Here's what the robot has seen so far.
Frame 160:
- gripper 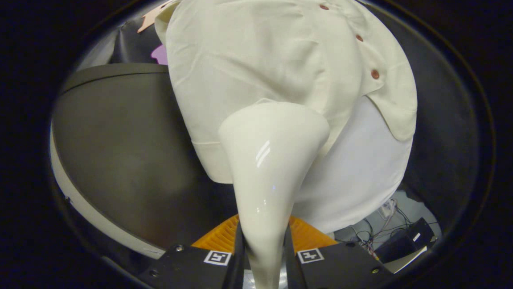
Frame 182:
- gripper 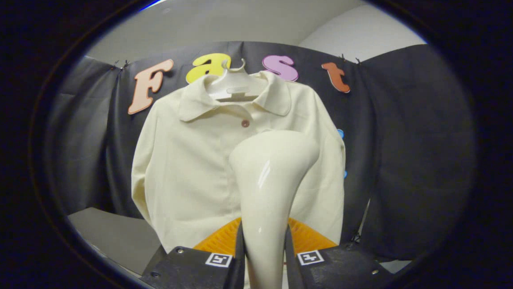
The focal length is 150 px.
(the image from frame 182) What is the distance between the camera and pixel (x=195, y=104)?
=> 0.228 m.
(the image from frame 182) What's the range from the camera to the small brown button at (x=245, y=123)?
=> 0.236 m.
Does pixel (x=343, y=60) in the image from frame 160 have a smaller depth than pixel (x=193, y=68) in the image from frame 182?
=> Yes.
